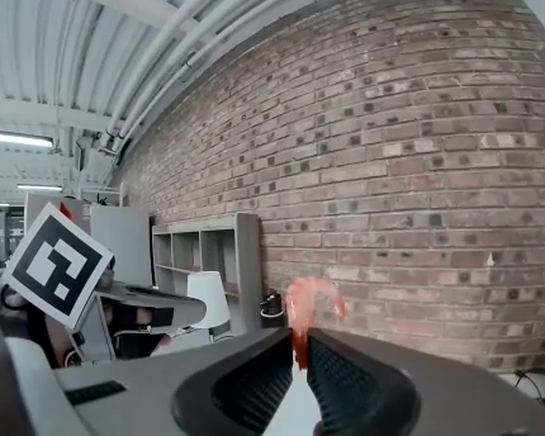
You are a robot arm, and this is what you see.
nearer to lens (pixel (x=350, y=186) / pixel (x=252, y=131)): pixel (x=350, y=186)
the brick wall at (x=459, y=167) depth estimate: 40.7 cm
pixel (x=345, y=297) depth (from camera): 60.6 cm
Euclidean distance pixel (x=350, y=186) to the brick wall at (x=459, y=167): 35.3 cm
